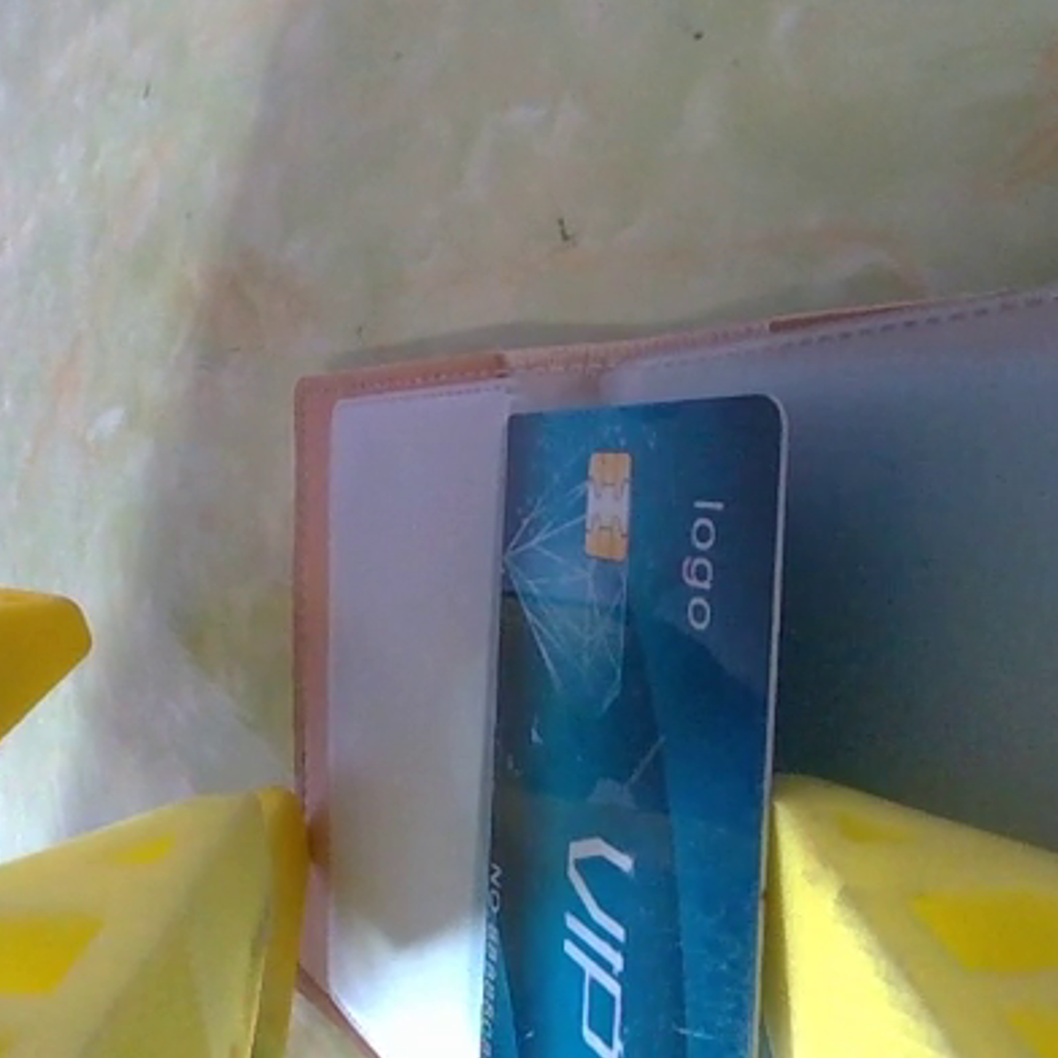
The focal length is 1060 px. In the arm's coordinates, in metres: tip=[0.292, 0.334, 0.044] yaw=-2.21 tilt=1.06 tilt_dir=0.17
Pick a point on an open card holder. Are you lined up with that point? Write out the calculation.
Open card holder: at (964, 557)
Spot straight below the gripper: (630, 814)
Error right in the picture ~ 0.030 m
Error up in the picture ~ 0.023 m
Picture right, in the arm's axes = (cos(yaw), sin(yaw)) = (cos(-2.21), sin(-2.21)) = (-0.597, -0.803)
Picture up, in the arm's axes = (-sin(yaw), cos(yaw)) = (0.803, -0.597)
Move = error right * picture right + error up * picture up = 0.030 * (-0.597, -0.803) + 0.023 * (0.803, -0.597) = (0.001, -0.038) m
Goal = tip + move = (0.292, 0.334) + (0.001, -0.038) = (0.293, 0.296) m
Length of the move = sqrt(0.001**2 + (-0.038)**2) = 0.038 m
Lined up (within 0.02 m)? 0.038 >= 0.02, so no
